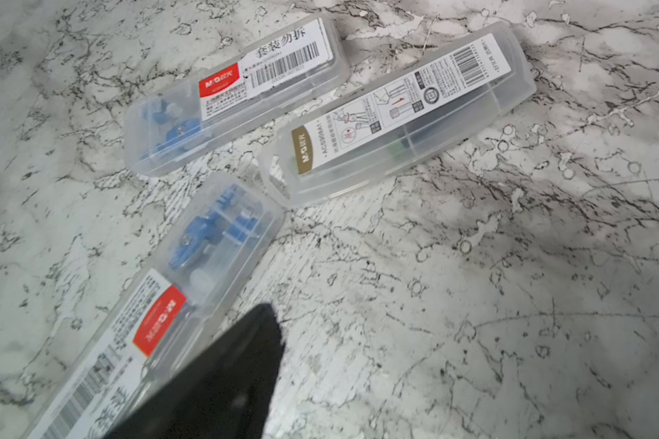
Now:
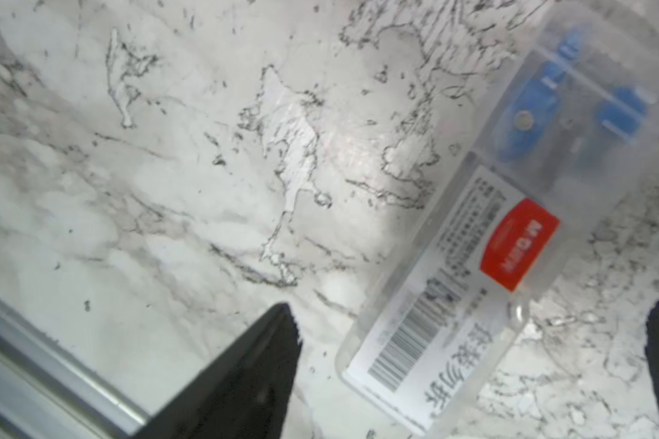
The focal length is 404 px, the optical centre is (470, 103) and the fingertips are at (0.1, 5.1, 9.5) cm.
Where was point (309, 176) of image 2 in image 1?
[74, 307]
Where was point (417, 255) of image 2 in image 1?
[98, 337]
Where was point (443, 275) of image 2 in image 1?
[110, 349]
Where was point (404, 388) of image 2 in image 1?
out of view
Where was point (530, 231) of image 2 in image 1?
[168, 308]
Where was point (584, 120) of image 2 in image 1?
[217, 235]
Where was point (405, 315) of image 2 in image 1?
[76, 388]
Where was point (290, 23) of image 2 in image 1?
[99, 208]
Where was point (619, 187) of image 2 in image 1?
[229, 274]
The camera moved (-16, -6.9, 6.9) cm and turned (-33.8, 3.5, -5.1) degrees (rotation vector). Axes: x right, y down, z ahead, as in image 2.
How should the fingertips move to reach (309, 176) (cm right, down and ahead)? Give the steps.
Same point in image 1: (74, 307)
Lens distortion: small
With the camera's turn undone = (74, 307) rotated by (33.8, -3.5, 5.1) degrees = (54, 22)
Disparity in x = 54 - 309 = -255 px
Pixels from centre = 54 - 470 = -416 px
Depth = (focal length * move right - pixels from centre * move ahead) / disparity = (404 * (-16) - (-416) * 6.9) / (-255) = (-6464 - (-2870.4)) / (-255) = -3593.6 / (-255) = 14.1 cm
Right of the camera = (x - centre x) * depth / focal length = (309 - 470) * 14.1 / 404 = -5.6 cm
Down from the camera = (y - centre y) * depth / focal length = (176 - 103) * 14.1 / 404 = 2.5 cm
Offset = (right, down, depth) - fingertips = (-5.6, 2.5, 14.1) - (0.1, 5.1, 9.5) = (-5.7, -2.6, 4.6) cm
Between the fingers? no
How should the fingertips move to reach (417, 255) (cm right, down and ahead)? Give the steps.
Same point in image 1: (98, 337)
Lens distortion: small
With the camera's turn undone = (98, 337) rotated by (33.8, -3.5, 5.1) degrees = (91, 50)
Disparity in x = 91 - 417 = -326 px
Pixels from centre = 91 - 470 = -379 px
Depth = (focal length * move right - pixels from centre * move ahead) / disparity = (404 * (-16) - (-379) * 6.9) / (-326) = (-6464 - (-2615.1)) / (-326) = -3848.9 / (-326) = 11.8 cm
Right of the camera ≈ -1.5 cm
Down from the camera ≈ 4.1 cm
Offset = (right, down, depth) - fingertips = (-1.5, 4.1, 11.8) - (0.1, 5.1, 9.5) = (-1.6, -1.0, 2.3) cm
Between the fingers? no
